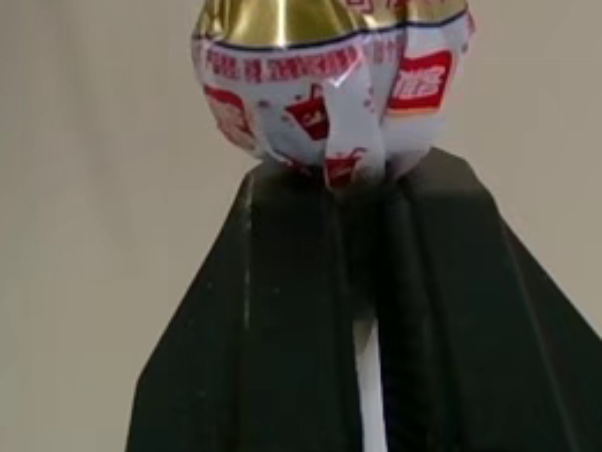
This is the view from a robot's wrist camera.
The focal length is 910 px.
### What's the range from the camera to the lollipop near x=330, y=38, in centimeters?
I'd say 7.8 cm.

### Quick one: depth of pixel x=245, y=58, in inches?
Around 3.2 in.

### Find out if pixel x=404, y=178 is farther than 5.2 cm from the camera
Yes

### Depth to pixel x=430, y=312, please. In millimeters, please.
Looks like 70 mm.

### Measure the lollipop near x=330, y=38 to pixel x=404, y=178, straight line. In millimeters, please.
Looks like 15 mm.

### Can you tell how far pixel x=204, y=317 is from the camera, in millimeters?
Looks like 72 mm.

